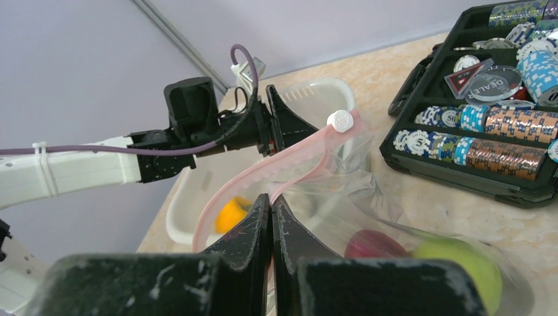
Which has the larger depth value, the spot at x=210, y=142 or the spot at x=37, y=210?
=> the spot at x=37, y=210
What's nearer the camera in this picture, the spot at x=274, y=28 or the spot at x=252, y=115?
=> the spot at x=252, y=115
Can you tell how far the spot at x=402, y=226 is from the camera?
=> roughly 396 mm
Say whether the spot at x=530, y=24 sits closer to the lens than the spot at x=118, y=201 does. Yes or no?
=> yes
